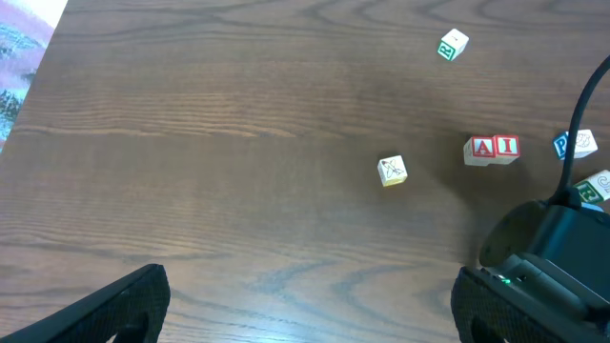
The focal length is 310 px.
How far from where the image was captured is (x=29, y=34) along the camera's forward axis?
0.796 meters

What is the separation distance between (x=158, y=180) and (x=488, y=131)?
0.501 m

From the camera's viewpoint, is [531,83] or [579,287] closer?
[579,287]

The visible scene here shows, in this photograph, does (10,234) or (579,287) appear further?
(10,234)

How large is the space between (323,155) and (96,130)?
392 mm

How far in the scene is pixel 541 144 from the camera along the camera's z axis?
433 mm

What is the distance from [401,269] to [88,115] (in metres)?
0.570

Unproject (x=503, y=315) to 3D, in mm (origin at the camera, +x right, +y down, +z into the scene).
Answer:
(46, 34, 71)

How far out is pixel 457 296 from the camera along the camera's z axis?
93mm

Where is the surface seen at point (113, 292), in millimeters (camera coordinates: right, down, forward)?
(-45, 29, 72)

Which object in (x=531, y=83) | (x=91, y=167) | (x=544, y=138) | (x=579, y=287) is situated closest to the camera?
(x=579, y=287)

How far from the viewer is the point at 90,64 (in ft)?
1.896

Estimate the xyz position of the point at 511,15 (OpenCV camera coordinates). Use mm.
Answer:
(341, -261, 512)

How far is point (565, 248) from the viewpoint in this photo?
0.583 ft

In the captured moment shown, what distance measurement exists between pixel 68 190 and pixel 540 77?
0.761 metres

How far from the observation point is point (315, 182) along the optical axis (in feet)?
1.480

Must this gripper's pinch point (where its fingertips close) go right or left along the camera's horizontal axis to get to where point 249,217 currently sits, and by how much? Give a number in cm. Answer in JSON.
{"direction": "left", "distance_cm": 8.2}

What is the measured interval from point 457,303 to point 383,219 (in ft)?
1.103

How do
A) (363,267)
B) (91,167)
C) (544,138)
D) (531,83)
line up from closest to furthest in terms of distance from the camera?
(363,267)
(544,138)
(531,83)
(91,167)

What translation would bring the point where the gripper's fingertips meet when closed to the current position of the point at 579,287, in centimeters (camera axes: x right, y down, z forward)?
(14.9, 3.0, 7.2)

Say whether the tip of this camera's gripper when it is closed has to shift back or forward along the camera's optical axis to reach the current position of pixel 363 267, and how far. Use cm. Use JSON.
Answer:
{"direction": "forward", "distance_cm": 30.9}

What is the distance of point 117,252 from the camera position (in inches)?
17.58

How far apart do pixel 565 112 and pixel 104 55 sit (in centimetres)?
78.4

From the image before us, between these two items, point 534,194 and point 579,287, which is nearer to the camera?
point 579,287

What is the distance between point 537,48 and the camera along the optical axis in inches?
19.16

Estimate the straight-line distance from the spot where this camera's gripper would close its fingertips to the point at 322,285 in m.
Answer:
0.328

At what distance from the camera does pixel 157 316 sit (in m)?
0.091
